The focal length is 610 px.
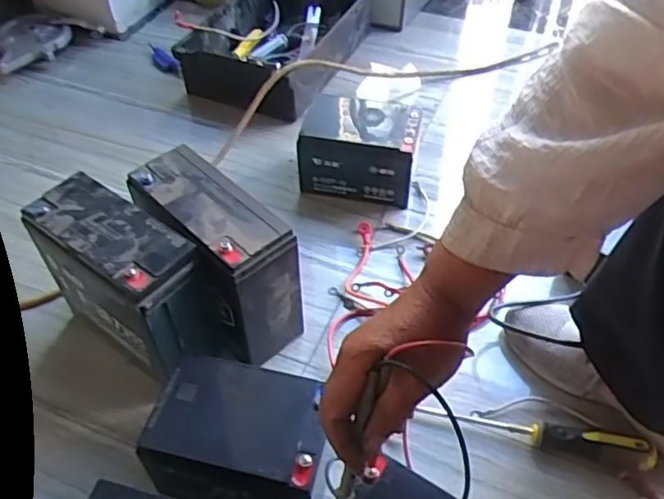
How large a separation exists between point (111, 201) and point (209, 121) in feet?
1.417

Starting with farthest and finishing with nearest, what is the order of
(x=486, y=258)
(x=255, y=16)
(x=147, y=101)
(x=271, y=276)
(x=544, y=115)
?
(x=255, y=16) → (x=147, y=101) → (x=271, y=276) → (x=486, y=258) → (x=544, y=115)

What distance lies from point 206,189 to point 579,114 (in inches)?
15.44

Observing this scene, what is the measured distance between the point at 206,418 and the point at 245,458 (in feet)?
0.167

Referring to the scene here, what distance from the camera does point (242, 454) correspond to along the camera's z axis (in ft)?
1.651

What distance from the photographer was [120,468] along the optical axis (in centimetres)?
60.4

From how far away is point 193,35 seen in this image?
1039mm

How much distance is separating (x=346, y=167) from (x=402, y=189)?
0.087 metres

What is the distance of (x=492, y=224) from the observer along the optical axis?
377mm

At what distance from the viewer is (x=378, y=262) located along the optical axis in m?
0.791

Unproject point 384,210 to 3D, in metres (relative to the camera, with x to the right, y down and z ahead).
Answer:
(0.073, -0.055, 0.857)

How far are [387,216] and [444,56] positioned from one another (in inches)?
18.44

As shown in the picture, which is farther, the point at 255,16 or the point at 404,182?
the point at 255,16

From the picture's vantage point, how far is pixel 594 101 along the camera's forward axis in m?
0.323

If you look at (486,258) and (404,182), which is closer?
(486,258)

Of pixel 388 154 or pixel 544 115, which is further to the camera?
pixel 388 154

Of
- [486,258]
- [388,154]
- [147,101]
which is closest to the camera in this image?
[486,258]

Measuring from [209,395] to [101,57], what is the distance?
0.822 meters

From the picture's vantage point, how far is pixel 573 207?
33.7 centimetres

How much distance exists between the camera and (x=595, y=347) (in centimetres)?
55.0

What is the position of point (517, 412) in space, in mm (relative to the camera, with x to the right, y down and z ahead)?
(196, 171, 639)

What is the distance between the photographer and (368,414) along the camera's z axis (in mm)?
412

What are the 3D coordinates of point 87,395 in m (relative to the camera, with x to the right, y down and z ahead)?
(-0.264, 0.158, 0.655)
